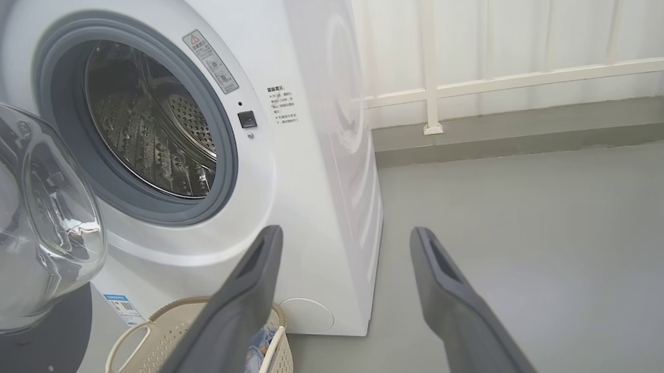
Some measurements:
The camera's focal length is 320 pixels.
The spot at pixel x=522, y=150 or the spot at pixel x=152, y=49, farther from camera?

The spot at pixel x=522, y=150 is the more distant one.

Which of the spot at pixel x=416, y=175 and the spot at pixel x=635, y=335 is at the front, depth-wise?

The spot at pixel x=635, y=335.

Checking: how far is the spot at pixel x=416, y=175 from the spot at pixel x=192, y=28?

About 91.2 cm.

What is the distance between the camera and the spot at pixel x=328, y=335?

Depth: 64.8 cm.

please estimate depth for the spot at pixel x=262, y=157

The spot at pixel x=262, y=157 sits about 46.9 cm away.

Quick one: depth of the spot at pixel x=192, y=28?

It's 40.1 cm away.

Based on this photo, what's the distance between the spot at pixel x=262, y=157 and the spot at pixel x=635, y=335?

I get 68.2 cm.

